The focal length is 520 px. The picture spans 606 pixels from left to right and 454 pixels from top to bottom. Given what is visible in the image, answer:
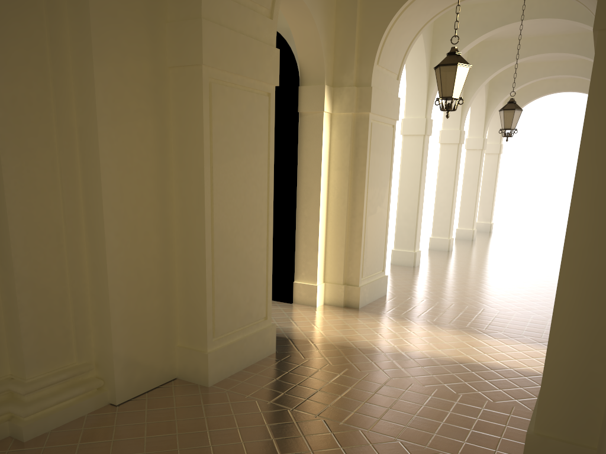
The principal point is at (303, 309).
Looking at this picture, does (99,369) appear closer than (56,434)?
No

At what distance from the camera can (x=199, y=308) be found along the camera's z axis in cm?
609

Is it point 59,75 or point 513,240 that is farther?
point 513,240

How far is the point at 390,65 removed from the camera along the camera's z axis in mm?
9518

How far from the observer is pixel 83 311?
17.9 feet

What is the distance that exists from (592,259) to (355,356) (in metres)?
3.89

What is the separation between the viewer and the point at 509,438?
5.23m

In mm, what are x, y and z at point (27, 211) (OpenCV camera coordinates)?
(-2545, -903, 4787)

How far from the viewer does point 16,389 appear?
194 inches

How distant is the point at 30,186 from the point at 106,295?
1245 mm

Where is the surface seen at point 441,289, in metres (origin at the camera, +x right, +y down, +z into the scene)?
(3.18, -0.45, 11.89)

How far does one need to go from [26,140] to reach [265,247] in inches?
121

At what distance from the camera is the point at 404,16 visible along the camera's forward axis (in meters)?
8.82

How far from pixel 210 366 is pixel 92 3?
12.6ft

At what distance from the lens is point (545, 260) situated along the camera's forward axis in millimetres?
16654

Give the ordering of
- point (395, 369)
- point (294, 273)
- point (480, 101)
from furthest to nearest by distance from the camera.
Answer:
point (480, 101) > point (294, 273) > point (395, 369)

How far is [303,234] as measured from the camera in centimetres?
988

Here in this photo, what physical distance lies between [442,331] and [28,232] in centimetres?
634

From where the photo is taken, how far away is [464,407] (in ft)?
19.4

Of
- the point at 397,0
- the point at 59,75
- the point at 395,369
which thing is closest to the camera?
the point at 59,75

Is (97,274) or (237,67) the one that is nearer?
(97,274)

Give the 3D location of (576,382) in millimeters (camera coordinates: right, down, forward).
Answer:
(2232, 593, 4226)

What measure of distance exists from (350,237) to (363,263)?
57cm
